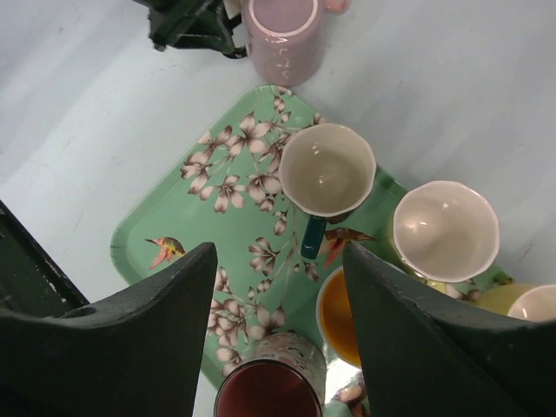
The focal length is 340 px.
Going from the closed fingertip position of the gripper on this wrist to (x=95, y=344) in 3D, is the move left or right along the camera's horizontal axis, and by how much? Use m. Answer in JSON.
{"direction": "left", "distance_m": 0.028}

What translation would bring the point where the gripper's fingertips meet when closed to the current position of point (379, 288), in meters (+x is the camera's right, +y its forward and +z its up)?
(0.029, -0.053, -0.005)

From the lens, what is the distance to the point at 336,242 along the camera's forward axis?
0.391m

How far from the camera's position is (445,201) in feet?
0.997

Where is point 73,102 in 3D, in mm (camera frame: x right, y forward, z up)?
(-302, 487, 156)

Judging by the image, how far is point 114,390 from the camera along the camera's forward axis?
0.064m

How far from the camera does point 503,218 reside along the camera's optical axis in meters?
0.373

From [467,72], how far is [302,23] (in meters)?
0.217

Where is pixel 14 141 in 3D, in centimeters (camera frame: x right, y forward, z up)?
(-39.2, 49.3, 10.2)

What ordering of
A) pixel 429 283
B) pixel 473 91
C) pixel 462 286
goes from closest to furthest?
pixel 429 283 → pixel 462 286 → pixel 473 91

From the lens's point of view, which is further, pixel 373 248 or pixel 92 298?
pixel 92 298

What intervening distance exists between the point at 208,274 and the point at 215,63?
1.328 feet

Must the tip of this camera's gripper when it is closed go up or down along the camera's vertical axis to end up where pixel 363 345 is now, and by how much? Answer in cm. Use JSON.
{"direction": "down", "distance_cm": 2.9}

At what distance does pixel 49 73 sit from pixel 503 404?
0.636 m

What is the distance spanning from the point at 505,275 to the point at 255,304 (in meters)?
0.270

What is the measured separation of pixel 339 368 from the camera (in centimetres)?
36.9

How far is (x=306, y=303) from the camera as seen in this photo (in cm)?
38.5

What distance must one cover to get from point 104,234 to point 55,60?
11.29 inches

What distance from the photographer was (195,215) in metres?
0.425

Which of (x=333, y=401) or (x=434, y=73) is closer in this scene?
(x=333, y=401)

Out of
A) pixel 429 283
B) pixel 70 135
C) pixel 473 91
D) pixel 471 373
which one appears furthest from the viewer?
pixel 70 135

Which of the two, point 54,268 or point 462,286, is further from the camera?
point 54,268

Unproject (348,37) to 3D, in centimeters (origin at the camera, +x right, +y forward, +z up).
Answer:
(8.7, 43.8, 22.4)

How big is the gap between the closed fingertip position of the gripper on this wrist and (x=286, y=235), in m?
0.253

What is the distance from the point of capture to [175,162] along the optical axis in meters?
0.446

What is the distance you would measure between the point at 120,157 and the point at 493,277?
0.479 meters

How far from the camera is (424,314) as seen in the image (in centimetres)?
7.1
